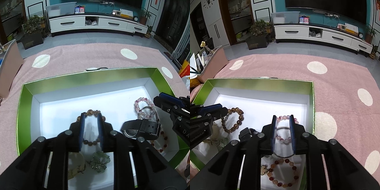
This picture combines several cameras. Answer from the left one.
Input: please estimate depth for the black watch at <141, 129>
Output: roughly 11.6 centimetres
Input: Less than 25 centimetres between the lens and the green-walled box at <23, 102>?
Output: yep
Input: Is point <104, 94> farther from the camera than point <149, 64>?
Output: nope
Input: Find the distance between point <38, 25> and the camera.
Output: roughly 98.3 centimetres
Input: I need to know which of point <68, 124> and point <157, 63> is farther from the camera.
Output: point <157, 63>
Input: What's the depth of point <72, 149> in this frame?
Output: roughly 6.6 centimetres
